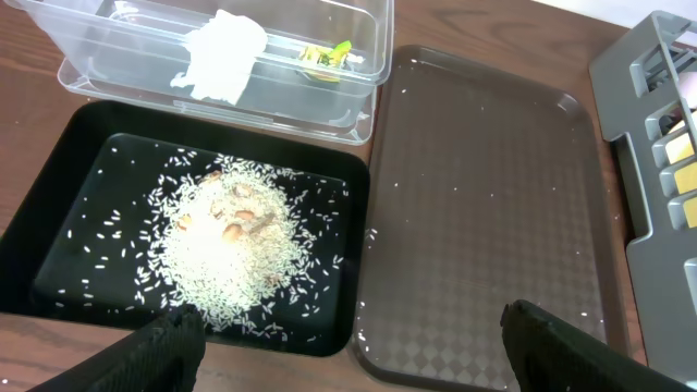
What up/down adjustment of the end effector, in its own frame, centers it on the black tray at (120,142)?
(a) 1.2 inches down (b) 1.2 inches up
a
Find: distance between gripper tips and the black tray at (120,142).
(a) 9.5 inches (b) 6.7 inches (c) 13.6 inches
c
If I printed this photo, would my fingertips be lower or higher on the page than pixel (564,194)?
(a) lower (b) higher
a
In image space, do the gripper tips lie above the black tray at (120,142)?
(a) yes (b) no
b
